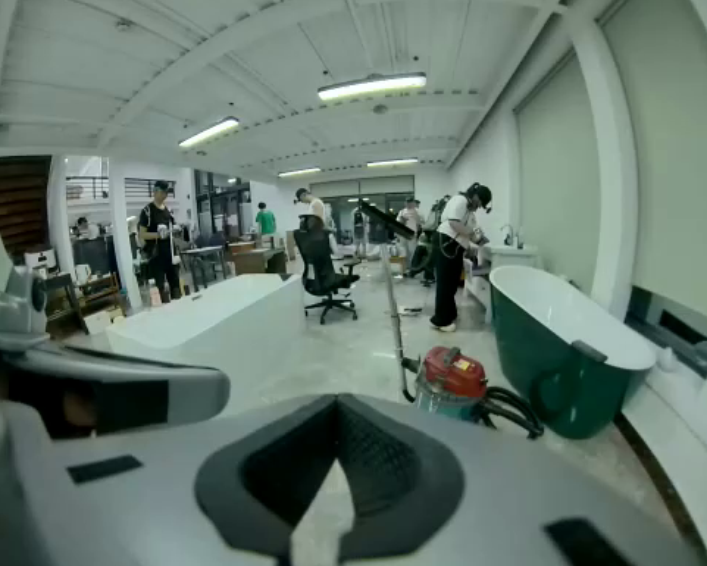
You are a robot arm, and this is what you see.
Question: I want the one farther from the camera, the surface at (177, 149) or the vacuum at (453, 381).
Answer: the surface at (177, 149)

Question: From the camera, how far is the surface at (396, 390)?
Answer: ~4.4 ft

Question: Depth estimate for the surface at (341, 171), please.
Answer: ~16.5 ft

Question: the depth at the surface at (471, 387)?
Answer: ~2.7 ft

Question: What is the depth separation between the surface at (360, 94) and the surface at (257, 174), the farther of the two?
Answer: ~6.9 ft

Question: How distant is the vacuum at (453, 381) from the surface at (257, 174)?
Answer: ~18.3 ft

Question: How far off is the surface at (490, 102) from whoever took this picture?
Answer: ~7.5 ft

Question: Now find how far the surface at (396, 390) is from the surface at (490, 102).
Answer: ~12.0 ft

